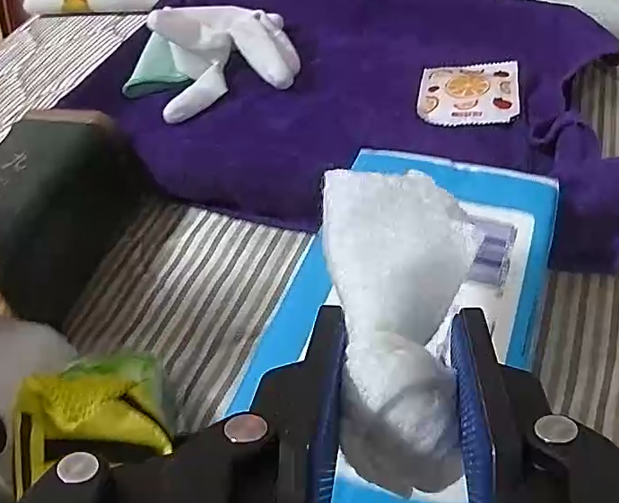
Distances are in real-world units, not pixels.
- Distance (the spot at <324, 320>, the spot at <598, 32>): 309 millimetres
- the spot at <273, 8> depth value: 420 millimetres
- the spot at <34, 84> to the spot at <273, 8> straight line: 247 millimetres
- Euclidean distance the spot at <527, 238> to the spot at <408, 329>: 101 millimetres
- camera proximity the spot at <527, 238> vs the spot at <408, 329>: the spot at <408, 329>
